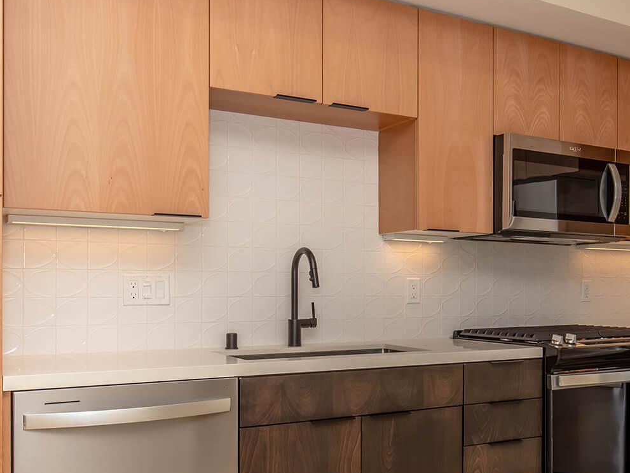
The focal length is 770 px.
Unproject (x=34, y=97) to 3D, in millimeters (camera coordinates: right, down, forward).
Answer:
(-835, -414, 2492)

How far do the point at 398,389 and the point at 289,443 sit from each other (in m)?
0.44

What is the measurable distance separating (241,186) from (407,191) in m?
0.67

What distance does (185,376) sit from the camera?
2361 mm

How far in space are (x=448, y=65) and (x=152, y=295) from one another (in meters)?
1.49

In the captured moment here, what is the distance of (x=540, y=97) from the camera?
11.1ft

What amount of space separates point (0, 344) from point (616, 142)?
2842 mm

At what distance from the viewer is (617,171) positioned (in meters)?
3.47

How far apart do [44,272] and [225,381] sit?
80 cm

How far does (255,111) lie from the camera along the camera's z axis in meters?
3.08

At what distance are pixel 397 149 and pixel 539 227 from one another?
0.70 metres

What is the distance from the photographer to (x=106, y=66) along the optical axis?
2.58 m

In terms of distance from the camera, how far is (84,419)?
7.27ft

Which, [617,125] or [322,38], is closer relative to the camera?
[322,38]

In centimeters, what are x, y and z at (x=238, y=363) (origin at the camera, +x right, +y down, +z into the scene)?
(-24, 41, 247)

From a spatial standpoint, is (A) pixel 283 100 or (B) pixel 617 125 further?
(B) pixel 617 125

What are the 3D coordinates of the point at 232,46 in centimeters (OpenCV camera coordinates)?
(-27, -65, 276)

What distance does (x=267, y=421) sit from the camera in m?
2.49

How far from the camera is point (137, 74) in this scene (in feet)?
8.58

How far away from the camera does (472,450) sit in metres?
2.84
